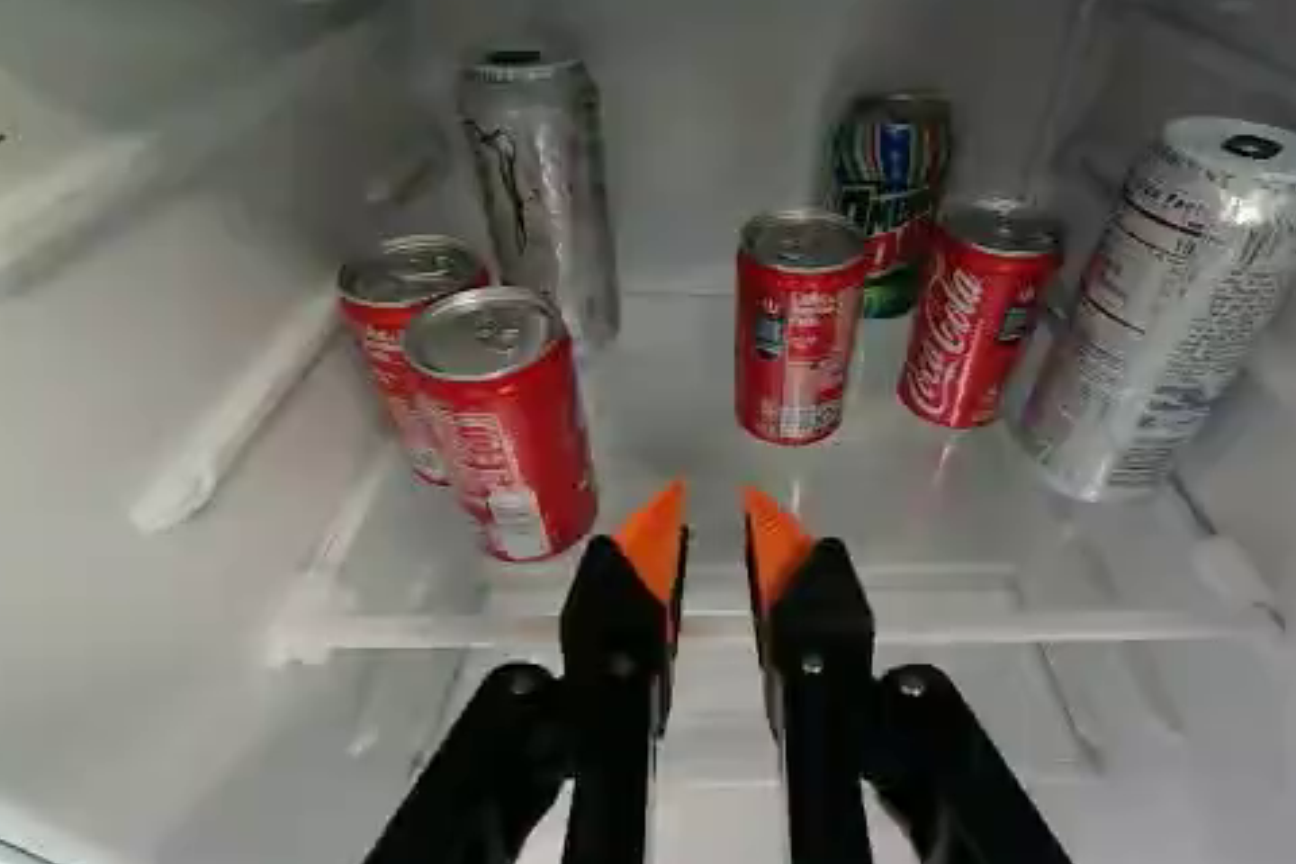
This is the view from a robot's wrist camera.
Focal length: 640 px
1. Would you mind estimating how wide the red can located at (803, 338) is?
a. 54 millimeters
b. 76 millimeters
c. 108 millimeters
a
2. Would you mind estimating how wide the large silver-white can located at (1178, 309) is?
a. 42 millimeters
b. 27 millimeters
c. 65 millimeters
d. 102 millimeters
c
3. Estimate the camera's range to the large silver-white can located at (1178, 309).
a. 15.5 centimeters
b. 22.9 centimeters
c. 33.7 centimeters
b
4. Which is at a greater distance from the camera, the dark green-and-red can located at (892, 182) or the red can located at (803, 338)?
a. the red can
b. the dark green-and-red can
b
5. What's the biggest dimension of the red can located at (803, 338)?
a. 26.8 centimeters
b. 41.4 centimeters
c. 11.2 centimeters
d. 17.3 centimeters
c
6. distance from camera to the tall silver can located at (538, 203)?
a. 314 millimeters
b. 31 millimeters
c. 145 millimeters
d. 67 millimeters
a
